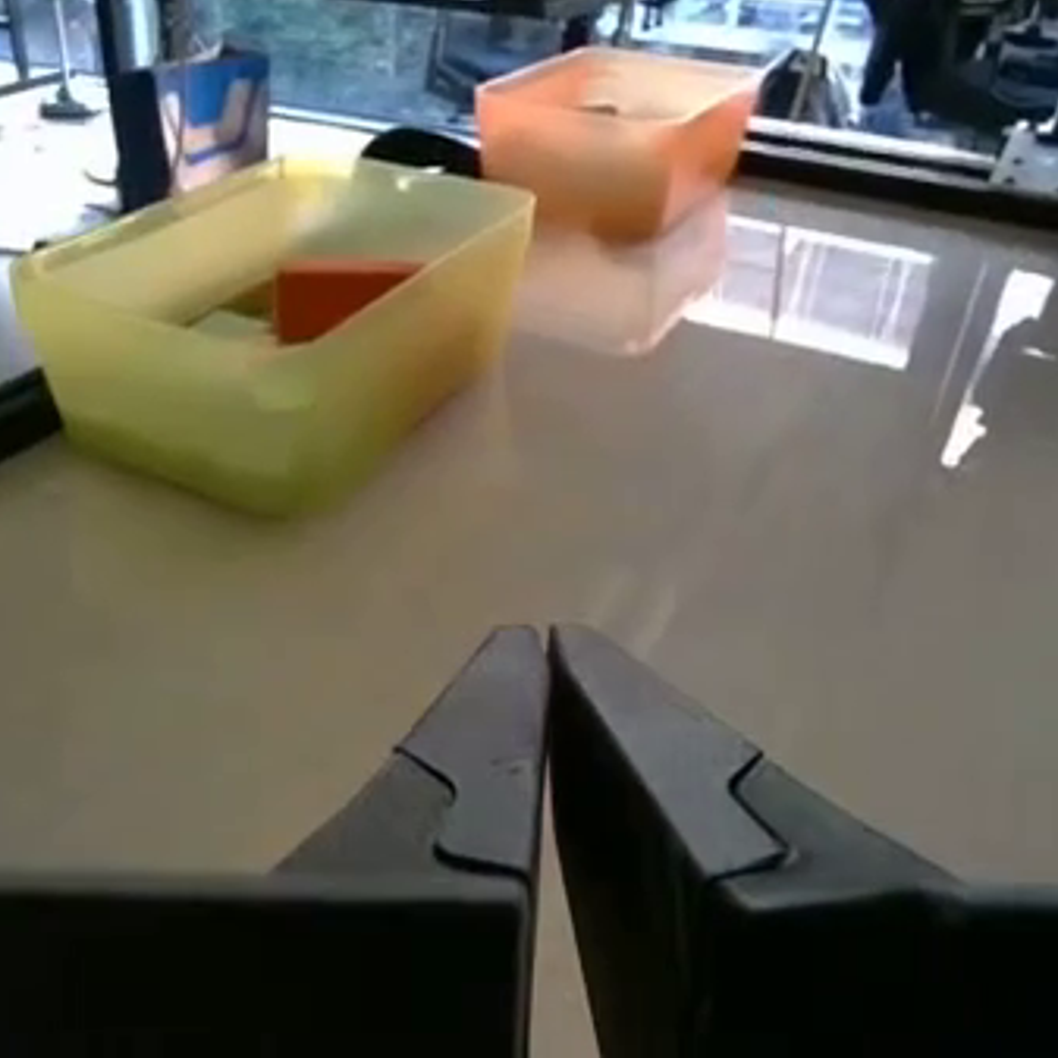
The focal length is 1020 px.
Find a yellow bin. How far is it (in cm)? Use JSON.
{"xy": [255, 419], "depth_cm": 31.5}
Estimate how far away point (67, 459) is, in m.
0.369
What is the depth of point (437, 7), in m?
1.931
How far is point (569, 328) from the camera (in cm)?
48.0
